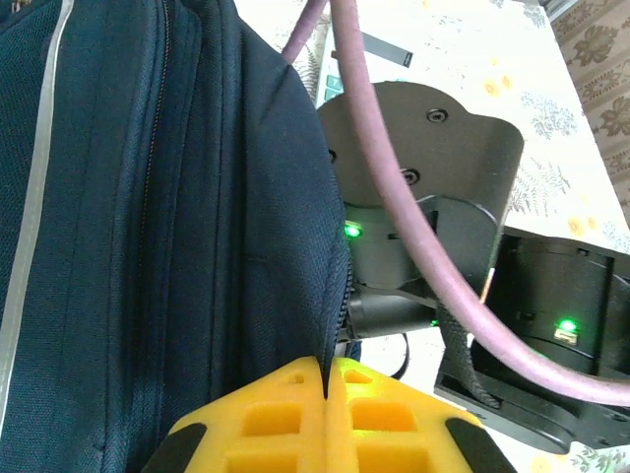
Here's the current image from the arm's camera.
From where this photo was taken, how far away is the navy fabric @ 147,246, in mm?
That's 128 mm.
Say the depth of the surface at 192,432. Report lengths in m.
Roughly 0.062 m from the viewpoint.
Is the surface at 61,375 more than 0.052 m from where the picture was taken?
yep
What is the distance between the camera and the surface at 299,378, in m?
Around 0.081 m.
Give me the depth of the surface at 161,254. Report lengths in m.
0.128 m from the camera.
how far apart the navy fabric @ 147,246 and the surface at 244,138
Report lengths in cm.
roughly 4.9 cm
